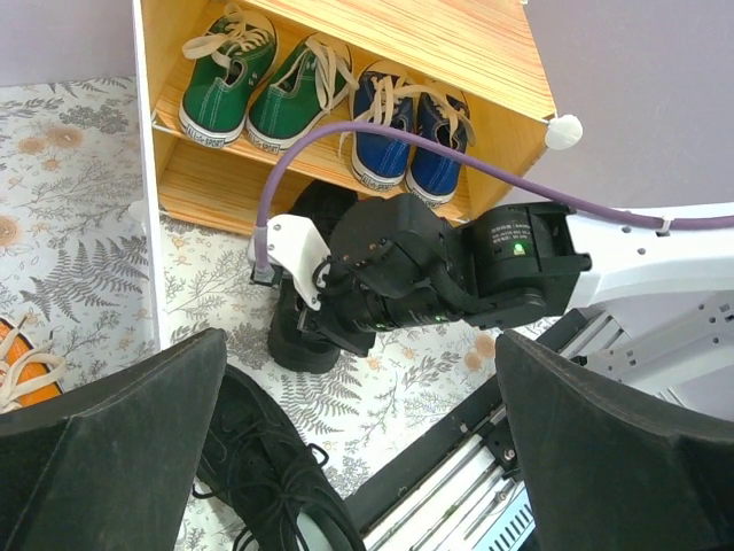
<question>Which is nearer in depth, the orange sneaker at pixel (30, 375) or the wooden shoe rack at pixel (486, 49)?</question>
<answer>The orange sneaker</answer>
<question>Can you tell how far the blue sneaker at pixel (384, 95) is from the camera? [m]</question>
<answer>~0.551 m</answer>
